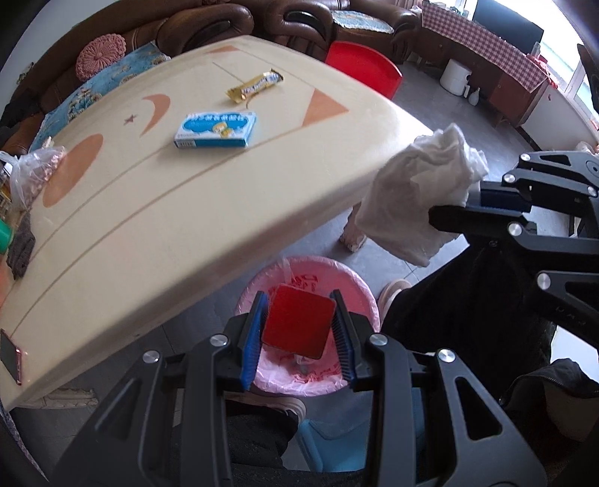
The camera is separated from the cream table located at (150, 225) by 23.5cm.
The straight-line distance between the red box located at (298, 324) and the point at (203, 171) is 24.7cm.
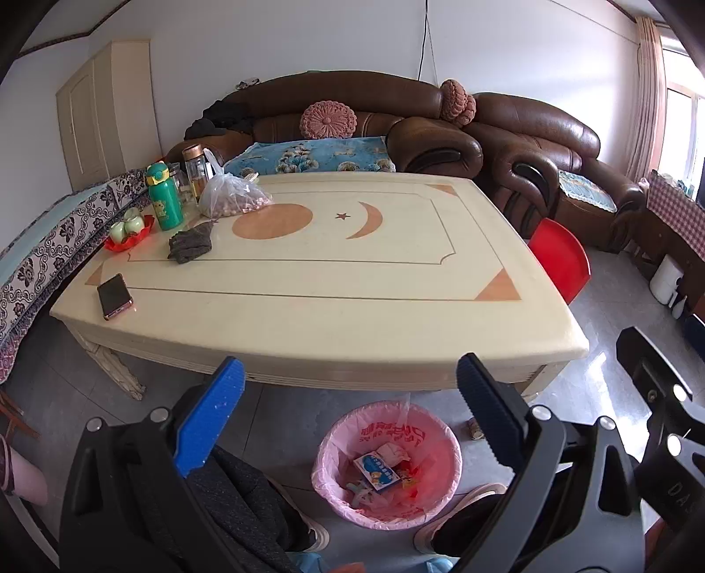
The camera is separated from the green drinking bottle located at (165, 199) by 60.2cm.
The straight-line distance between the red plastic chair located at (560, 260) and the pink plastic bag located at (326, 454) is 74.7cm.
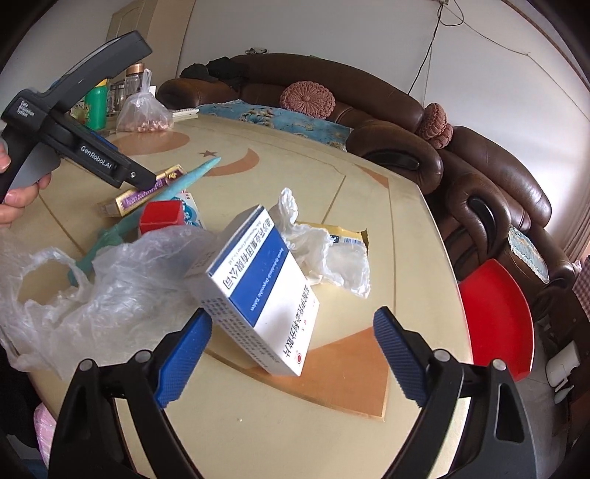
The camera is separated from the pill box located at (258, 291) by 10.6cm.
The straight-line distance between the pill box located at (258, 291) and the point at (238, 74) is 191.4cm.
